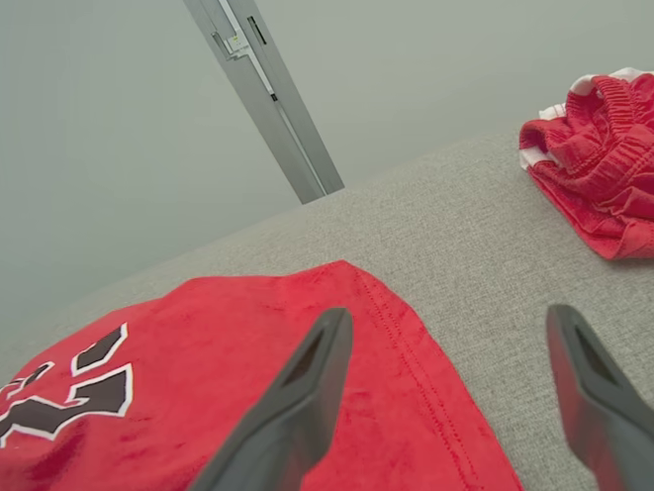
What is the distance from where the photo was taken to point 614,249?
0.701ft

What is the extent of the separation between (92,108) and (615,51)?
0.680m

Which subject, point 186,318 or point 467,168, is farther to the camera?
point 467,168

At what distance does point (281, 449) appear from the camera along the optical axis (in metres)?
0.077

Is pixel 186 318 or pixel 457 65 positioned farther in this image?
pixel 457 65

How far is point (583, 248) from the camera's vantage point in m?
0.230

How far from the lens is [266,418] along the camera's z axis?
8.1 centimetres

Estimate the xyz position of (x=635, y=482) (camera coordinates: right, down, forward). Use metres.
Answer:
(0.043, 0.033, 0.059)

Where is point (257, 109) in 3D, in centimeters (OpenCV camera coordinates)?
(-8.6, -17.4, 67.6)

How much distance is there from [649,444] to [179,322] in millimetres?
232

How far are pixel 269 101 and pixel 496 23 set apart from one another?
0.306m

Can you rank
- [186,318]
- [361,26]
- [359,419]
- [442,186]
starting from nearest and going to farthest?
[359,419] → [186,318] → [442,186] → [361,26]

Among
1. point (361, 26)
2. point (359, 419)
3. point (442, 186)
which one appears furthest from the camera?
point (361, 26)

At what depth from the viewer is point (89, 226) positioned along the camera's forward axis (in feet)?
2.497

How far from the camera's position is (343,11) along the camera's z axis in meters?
0.614

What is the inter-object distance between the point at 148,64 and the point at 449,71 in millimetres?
369

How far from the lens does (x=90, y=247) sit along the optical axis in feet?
2.548

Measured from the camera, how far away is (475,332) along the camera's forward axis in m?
0.217

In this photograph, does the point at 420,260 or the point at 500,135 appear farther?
the point at 500,135

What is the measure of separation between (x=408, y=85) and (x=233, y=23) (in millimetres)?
223

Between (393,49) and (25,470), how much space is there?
1.898 feet

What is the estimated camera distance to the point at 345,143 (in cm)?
69.8

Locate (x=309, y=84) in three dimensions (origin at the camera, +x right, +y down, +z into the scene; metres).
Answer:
(-0.020, -0.206, 0.661)
